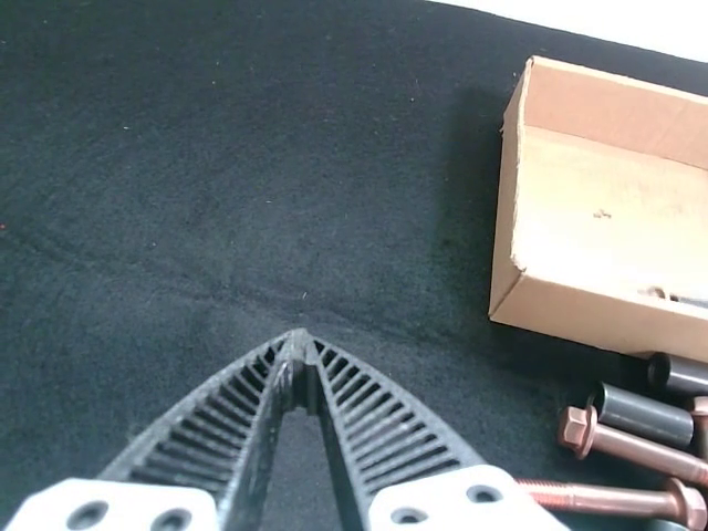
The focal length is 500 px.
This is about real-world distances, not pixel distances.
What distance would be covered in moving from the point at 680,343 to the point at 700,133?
5.92 inches

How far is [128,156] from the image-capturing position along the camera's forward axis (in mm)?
269

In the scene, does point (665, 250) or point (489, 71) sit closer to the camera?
point (665, 250)

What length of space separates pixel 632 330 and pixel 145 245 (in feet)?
0.713

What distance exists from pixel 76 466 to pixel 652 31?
0.478 meters

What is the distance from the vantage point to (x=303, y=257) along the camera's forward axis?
243mm

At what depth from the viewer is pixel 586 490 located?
0.179m

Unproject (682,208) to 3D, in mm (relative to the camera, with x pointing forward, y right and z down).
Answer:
(279, 188, -27)

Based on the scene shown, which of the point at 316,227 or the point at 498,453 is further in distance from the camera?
the point at 316,227

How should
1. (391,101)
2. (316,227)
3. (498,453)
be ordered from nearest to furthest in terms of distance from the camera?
1. (498,453)
2. (316,227)
3. (391,101)

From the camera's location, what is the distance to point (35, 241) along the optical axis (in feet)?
0.757

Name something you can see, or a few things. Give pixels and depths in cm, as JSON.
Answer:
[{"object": "box", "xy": [620, 221], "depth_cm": 26.9}]

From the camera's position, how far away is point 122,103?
0.963 feet

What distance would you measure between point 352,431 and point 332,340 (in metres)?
0.130

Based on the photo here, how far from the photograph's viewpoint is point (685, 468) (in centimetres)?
18.3

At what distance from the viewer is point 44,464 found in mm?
177

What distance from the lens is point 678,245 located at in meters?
0.263

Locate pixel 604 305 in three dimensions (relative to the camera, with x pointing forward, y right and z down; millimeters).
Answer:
(199, 103, 19)
